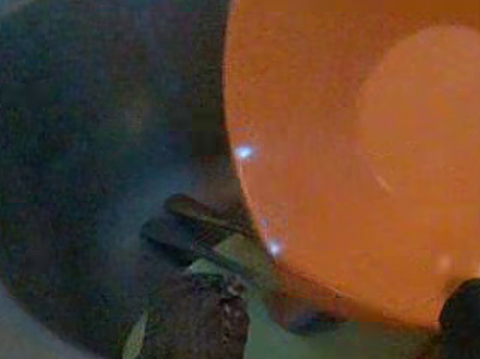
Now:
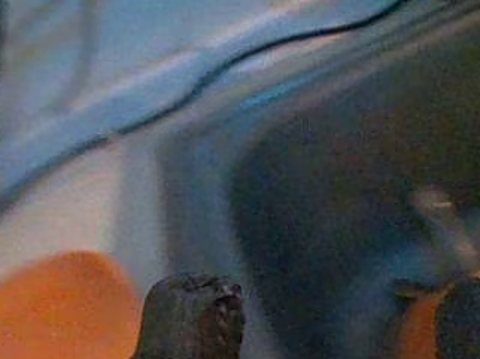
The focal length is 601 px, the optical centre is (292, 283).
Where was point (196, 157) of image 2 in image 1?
out of view
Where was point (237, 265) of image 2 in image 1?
out of view
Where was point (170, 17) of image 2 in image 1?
out of view
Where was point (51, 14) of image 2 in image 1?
out of view
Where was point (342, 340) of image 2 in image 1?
[107, 253]
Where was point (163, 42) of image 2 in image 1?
out of view
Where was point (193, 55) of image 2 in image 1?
out of view
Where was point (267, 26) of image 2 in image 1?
out of view
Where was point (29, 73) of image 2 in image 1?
out of view
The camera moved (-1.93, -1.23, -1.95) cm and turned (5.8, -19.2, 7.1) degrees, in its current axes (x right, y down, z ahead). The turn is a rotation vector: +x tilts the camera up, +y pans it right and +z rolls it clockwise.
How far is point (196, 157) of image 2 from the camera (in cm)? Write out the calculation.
Match in image 1: out of view, so can't triangulate
Depth ≈ 38.7 cm
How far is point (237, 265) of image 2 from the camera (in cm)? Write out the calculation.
Match in image 1: out of view, so can't triangulate
Depth ≈ 26.9 cm
